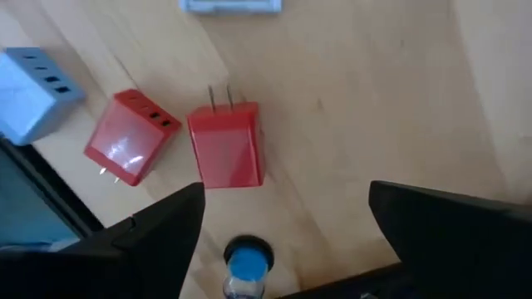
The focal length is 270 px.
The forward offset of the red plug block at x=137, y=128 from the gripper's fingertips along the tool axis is 0.082 metres.
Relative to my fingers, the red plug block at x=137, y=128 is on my left.
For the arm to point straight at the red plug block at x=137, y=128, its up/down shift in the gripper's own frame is 0.004 metres up.
